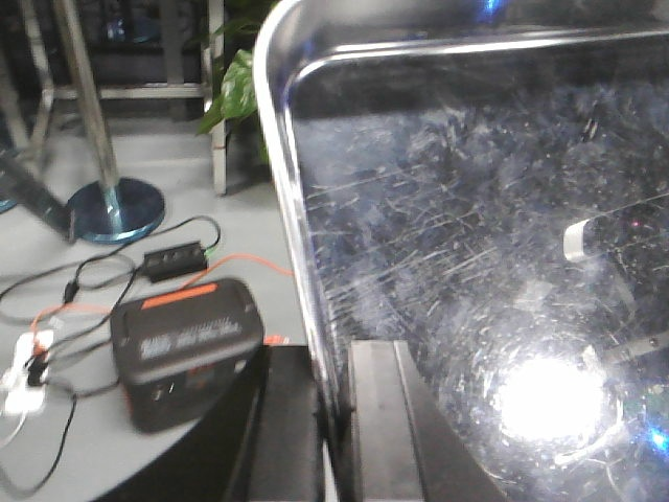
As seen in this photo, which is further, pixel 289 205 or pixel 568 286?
pixel 568 286

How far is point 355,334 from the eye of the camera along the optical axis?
0.15 meters

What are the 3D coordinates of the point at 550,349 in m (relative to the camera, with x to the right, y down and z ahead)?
(0.076, 0.041, 0.174)

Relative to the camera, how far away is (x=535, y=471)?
16.4 cm

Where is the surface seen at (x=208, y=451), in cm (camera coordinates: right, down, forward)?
(-1.7, 3.4, 7.9)

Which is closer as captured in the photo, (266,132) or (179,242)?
(266,132)

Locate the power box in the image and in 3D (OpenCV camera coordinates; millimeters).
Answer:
(187, 350), at (-305, 278, 1180)

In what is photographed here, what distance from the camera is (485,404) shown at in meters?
0.16

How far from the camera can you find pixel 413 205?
0.18 metres

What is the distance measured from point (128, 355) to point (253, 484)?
1.15m

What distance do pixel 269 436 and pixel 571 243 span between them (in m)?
0.15

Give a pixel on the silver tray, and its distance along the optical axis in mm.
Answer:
[470, 209], 184 mm

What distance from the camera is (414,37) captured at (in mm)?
186

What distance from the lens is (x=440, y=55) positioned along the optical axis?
0.19 m

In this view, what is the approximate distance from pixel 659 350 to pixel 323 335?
140mm

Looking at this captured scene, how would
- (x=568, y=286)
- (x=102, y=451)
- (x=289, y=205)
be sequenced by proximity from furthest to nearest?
(x=102, y=451), (x=568, y=286), (x=289, y=205)

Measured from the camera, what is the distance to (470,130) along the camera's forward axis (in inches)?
7.35

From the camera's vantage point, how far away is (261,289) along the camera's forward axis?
1.50 meters
